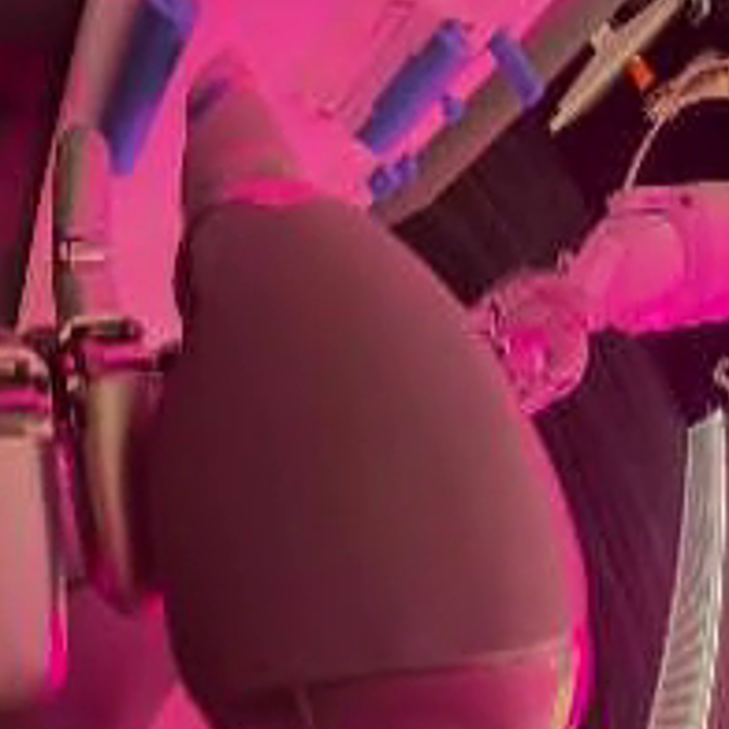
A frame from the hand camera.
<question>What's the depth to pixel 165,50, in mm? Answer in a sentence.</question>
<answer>The depth is 96 millimeters.</answer>
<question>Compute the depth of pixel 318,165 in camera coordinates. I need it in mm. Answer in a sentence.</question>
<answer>It's 287 millimeters away.</answer>
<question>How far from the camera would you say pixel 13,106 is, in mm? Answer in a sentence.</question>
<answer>The camera is 94 millimeters from pixel 13,106.</answer>
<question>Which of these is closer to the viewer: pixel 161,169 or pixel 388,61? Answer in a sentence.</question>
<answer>Pixel 161,169 sits closer.</answer>
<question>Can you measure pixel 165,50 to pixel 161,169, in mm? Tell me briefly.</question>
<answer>~78 millimeters</answer>
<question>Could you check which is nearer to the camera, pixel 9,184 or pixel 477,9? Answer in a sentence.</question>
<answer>I'd say pixel 9,184.</answer>
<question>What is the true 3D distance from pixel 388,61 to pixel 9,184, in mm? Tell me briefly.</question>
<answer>154 millimeters or so.</answer>
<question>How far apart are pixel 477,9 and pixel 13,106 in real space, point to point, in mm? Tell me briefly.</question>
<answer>Somewhere around 242 millimeters.</answer>
